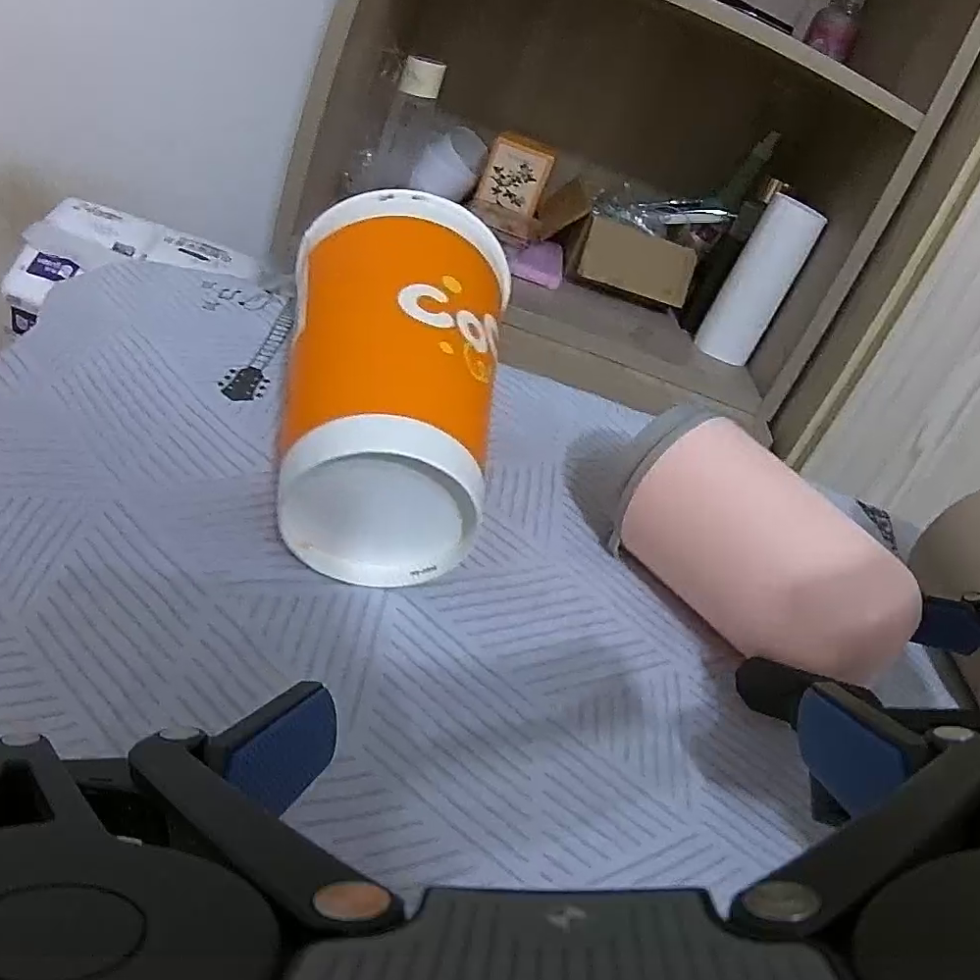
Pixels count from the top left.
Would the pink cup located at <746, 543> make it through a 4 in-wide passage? yes
